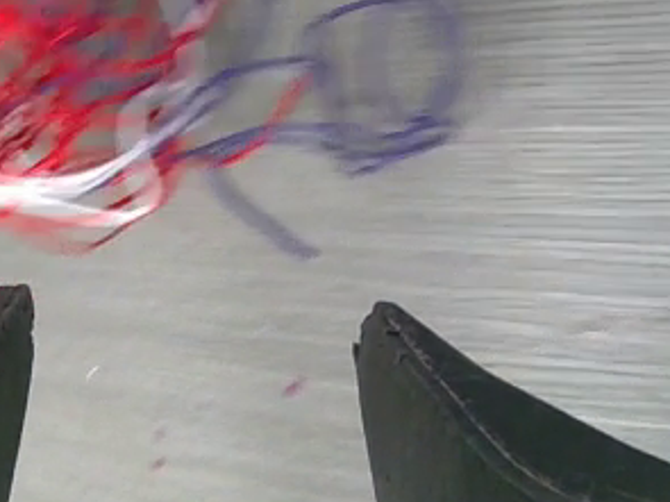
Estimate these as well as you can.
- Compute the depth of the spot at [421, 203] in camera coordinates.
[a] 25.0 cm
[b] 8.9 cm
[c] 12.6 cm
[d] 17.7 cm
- a
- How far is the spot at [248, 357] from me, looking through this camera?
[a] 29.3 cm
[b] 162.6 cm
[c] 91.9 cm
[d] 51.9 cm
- a
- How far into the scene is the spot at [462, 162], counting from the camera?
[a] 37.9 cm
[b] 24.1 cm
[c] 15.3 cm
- b
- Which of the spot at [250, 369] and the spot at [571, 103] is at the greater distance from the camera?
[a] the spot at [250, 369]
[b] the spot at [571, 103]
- a
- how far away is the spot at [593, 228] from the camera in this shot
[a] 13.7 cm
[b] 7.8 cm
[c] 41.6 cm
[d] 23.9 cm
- d
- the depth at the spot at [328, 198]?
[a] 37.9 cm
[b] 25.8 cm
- b
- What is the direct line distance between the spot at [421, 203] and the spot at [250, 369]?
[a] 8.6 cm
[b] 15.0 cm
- a
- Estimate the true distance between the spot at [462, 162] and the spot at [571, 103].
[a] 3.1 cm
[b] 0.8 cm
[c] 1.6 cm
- a
